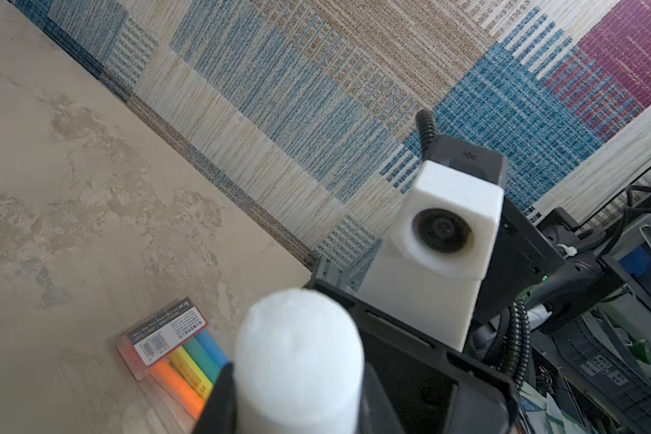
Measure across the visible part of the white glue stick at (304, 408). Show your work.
True size: about 2.1 cm
Endpoints: (237, 408), (358, 408)
Apparent size = 358 - 237 = 121 px
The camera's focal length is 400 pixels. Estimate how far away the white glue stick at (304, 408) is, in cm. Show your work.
Distance from the camera = focal length * true size / apparent size = 400 * 2.1 / 121 = 6.9 cm
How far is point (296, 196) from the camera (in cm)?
71.7
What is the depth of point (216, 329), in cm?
47.4
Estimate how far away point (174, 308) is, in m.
0.44
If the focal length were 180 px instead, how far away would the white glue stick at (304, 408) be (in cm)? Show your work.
Distance from the camera = focal length * true size / apparent size = 180 * 2.1 / 121 = 3.1 cm
